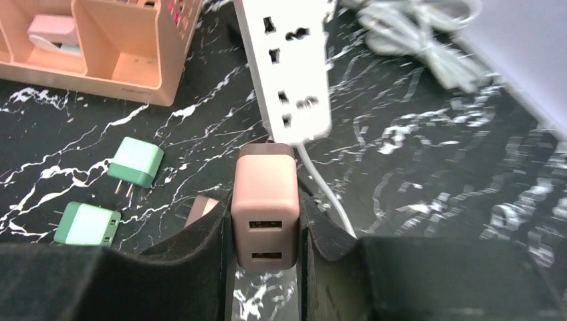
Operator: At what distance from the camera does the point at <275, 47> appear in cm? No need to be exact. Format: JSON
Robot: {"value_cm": 20}
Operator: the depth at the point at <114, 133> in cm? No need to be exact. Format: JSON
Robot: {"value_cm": 34}
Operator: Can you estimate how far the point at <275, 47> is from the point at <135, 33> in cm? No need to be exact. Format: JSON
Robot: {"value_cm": 21}
